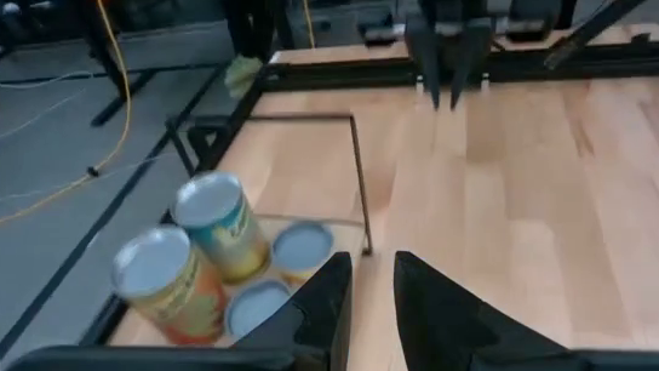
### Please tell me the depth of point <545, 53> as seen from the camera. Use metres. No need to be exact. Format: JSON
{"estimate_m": 0.6}

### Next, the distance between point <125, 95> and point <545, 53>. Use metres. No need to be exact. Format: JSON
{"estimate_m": 3.1}

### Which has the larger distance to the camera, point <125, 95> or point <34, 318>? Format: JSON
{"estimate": "point <125, 95>"}

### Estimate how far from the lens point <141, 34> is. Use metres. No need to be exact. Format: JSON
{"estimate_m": 3.8}

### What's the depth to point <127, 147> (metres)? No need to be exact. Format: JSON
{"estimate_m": 2.5}

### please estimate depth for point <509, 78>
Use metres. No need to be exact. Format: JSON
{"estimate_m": 0.7}

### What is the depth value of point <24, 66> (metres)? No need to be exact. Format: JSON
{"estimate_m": 4.0}

